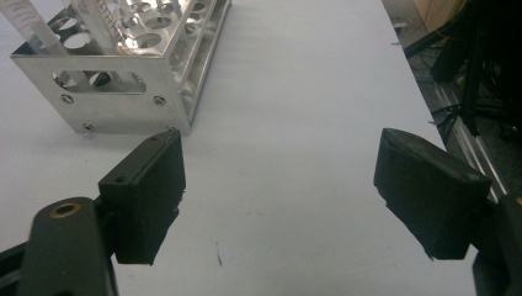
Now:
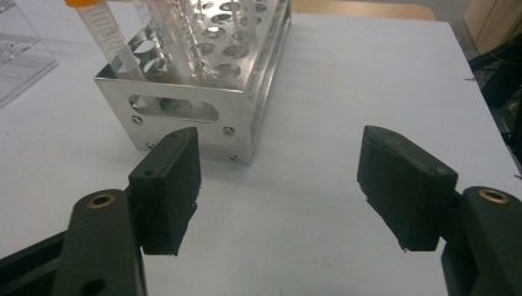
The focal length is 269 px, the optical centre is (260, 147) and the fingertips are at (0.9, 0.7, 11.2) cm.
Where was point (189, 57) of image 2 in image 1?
[109, 28]
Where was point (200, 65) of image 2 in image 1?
[119, 36]
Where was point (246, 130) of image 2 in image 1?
[176, 98]
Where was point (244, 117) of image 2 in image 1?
[170, 84]
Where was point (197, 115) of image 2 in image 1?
[125, 87]
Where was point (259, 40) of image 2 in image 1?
[182, 11]
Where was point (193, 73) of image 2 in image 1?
[113, 43]
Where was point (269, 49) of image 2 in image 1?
[201, 25]
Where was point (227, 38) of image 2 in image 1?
[151, 11]
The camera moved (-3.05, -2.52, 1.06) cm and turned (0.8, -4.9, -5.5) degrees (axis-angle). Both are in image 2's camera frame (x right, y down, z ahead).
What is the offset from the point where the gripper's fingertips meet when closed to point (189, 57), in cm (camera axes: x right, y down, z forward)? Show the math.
Match in image 1: (109, 28)
Lens distortion: small
With the camera's turn undone = (109, 28) rotated by (-0.8, 4.9, 5.5) degrees = (150, 25)
Parallax in x = 150 - 189 = -39 px
Pixels from centre = 150 - 260 = -110 px
Depth = (focal length · move right - pixels from centre · move ahead) / parallax = (269 · (-3.05) - (-110) · 1.06) / (-39) = (-820.45 - (-116.6)) / (-39) = -703.85 / (-39) = 18.0 cm
Right of the camera = (x - centre x) · depth / focal length = (189 - 260) · 18.0 / 269 = -4.8 cm
Down from the camera = (y - centre y) · depth / focal length = (57 - 147) · 18.0 / 269 = -6.0 cm
Offset = (right, down, depth) - fingertips = (-4.8, -6.0, 18.0) - (0.9, 0.7, 11.2) = (-5.7, -6.7, 6.8) cm
Between the fingers? no
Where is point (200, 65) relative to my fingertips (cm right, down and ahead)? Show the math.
Match in image 1: (119, 36)
Lens distortion: small
With the camera's turn undone = (119, 36) rotated by (-0.8, 4.9, 5.5) degrees = (158, 33)
Parallax in x = 158 - 200 = -42 px
Pixels from centre = 158 - 260 = -102 px
Depth = (focal length · move right - pixels from centre · move ahead) / parallax = (269 · (-3.05) - (-102) · 1.06) / (-42) = (-820.45 - (-108.12)) / (-42) = -712.33 / (-42) = 17.0 cm
Right of the camera = (x - centre x) · depth / focal length = (200 - 260) · 17.0 / 269 = -3.8 cm
Down from the camera = (y - centre y) · depth / focal length = (65 - 147) · 17.0 / 269 = -5.2 cm
Offset = (right, down, depth) - fingertips = (-3.8, -5.2, 17.0) - (0.9, 0.7, 11.2) = (-4.7, -5.9, 5.8) cm
Between the fingers? no
